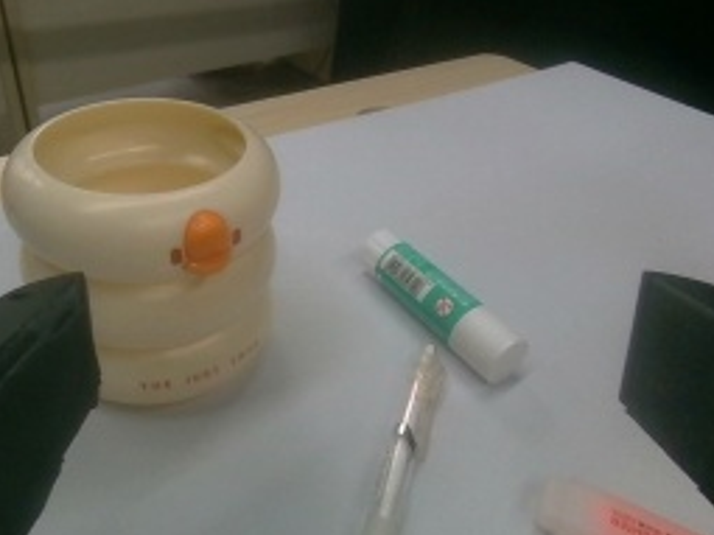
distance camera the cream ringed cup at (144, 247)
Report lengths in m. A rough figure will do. approx. 0.19 metres
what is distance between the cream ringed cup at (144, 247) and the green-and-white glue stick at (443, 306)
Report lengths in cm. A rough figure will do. approx. 15 centimetres
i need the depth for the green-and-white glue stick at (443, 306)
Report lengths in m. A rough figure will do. approx. 0.29 metres
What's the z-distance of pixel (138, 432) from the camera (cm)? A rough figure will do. approx. 24 centimetres
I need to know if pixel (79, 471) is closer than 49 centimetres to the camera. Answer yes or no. yes
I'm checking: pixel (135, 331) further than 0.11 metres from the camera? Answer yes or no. yes
